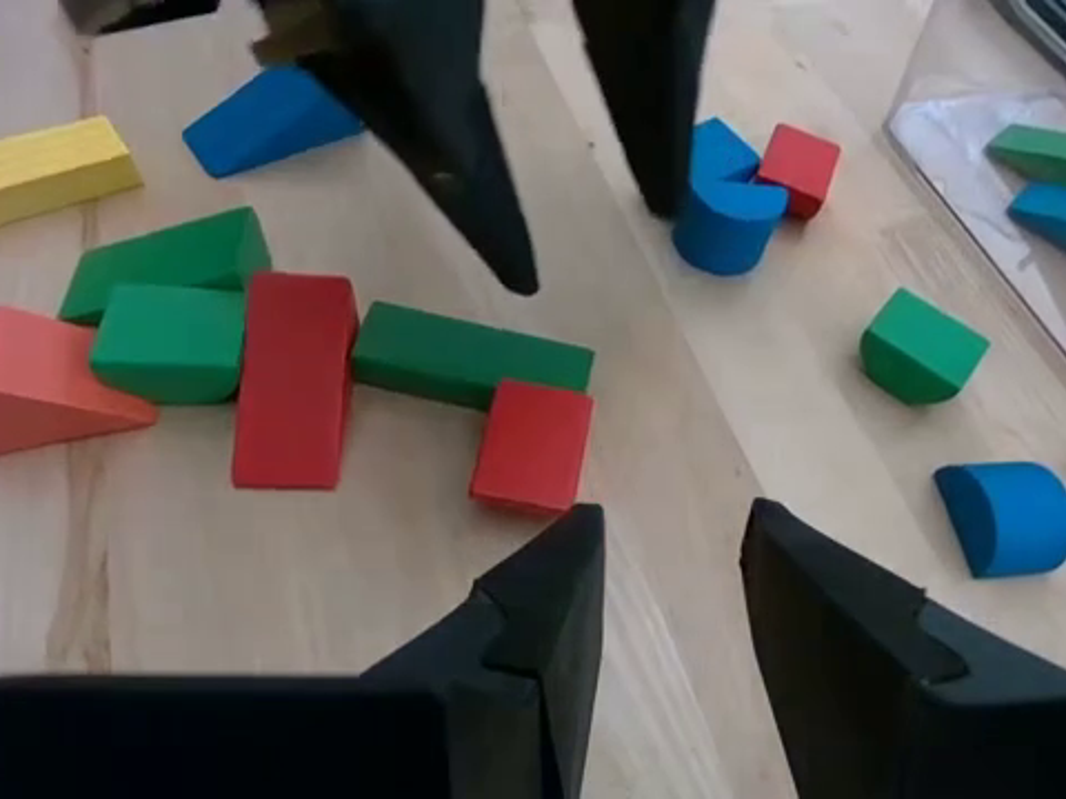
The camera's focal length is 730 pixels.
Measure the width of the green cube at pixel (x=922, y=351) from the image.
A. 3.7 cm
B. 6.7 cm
A. 3.7 cm
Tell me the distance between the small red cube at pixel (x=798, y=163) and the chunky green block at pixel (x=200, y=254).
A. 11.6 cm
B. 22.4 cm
B. 22.4 cm
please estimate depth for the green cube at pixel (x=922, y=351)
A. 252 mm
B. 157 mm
A. 252 mm
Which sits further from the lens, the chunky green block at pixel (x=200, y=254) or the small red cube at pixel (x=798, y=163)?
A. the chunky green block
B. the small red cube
B. the small red cube
